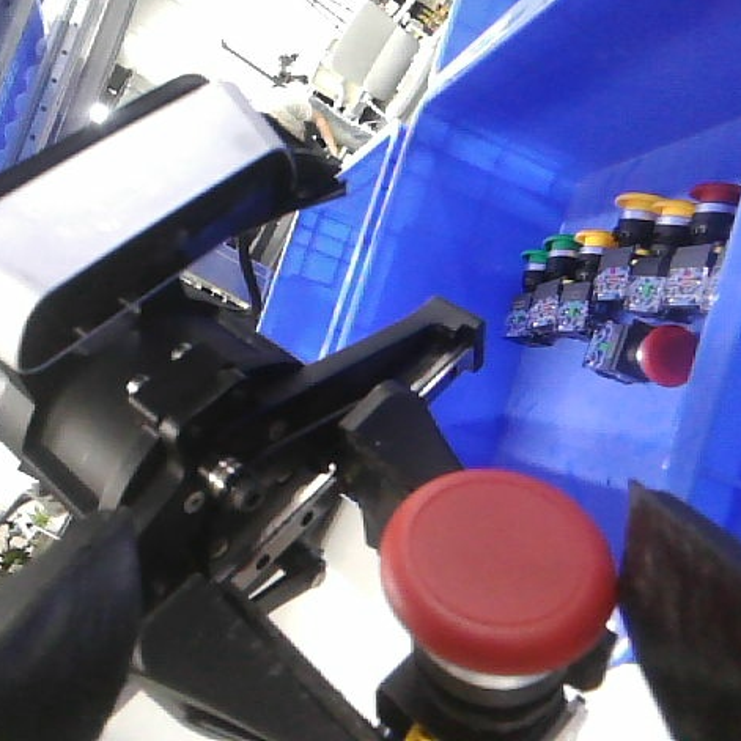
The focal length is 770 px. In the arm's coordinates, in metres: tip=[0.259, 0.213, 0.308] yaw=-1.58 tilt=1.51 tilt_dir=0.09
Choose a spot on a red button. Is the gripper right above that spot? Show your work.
Red button: pixel (499, 576)
Going straight down, the gripper lands at: (396, 564)
Error right in the picture ~ 0.009 m
Error up in the picture ~ -0.005 m
Picture right, in the arm's axes = (cos(yaw), sin(yaw)) = (cos(-1.58), sin(-1.58)) = (-0.009, -1.000)
Picture up, in the arm's axes = (-sin(yaw), cos(yaw)) = (1.000, -0.009)
Move = error right * picture right + error up * picture up = 0.009 * (-0.009, -1.000) + (-0.005) * (1.000, -0.009) = (-0.005, -0.009) m
New position = tip + move = (0.259, 0.213) + (-0.005, -0.009) = (0.254, 0.204) m
Length of the move = sqrt((-0.005)**2 + (-0.009)**2) = 0.010 m
Lined up (within 0.02 m)? 0.010 < 0.02, so yes
